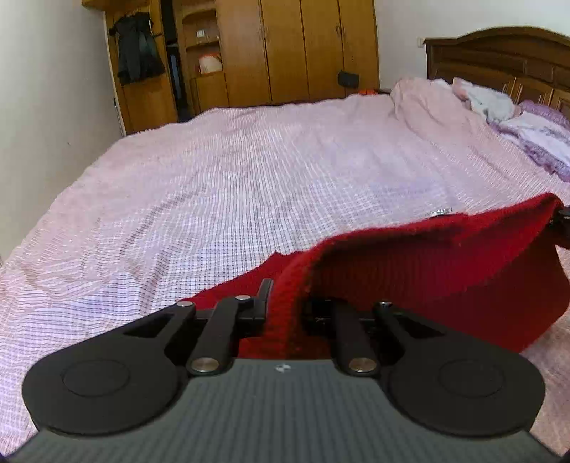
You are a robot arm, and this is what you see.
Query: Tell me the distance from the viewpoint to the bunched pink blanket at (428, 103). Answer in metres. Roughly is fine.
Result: 0.96
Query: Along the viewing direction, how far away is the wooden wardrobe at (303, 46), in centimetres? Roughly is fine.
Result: 213
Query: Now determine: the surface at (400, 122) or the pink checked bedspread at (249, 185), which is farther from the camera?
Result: surface at (400, 122)
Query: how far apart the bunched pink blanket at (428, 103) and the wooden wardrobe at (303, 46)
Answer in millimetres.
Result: 1718
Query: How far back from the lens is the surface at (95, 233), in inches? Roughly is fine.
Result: 18
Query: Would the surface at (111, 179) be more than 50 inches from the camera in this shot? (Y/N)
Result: N.
